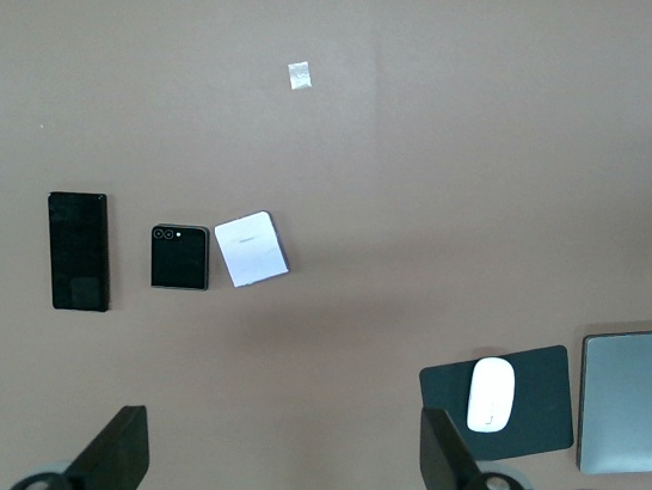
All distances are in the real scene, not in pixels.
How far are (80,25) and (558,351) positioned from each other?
74.3 cm

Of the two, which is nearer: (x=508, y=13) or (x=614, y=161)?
(x=508, y=13)

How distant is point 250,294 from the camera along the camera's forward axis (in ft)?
2.02

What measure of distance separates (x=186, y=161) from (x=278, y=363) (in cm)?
29.5

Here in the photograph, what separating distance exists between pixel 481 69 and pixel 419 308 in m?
0.31

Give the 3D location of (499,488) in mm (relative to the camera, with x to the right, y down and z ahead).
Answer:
(38, 54, 103)

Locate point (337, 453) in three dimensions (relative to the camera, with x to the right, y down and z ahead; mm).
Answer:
(16, 299, 664)

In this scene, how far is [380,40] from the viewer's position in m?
0.55

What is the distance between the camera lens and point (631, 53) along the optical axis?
0.57m

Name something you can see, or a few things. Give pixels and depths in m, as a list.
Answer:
- small pale scrap [300, 74]: 0.560 m

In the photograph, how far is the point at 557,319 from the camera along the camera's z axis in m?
0.63

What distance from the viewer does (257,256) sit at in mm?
586

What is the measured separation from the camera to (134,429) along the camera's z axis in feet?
0.45

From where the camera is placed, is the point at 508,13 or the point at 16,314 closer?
the point at 508,13

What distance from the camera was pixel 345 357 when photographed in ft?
2.09

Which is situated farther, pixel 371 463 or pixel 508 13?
pixel 371 463

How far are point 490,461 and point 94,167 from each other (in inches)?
26.68

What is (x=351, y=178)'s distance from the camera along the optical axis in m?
0.59
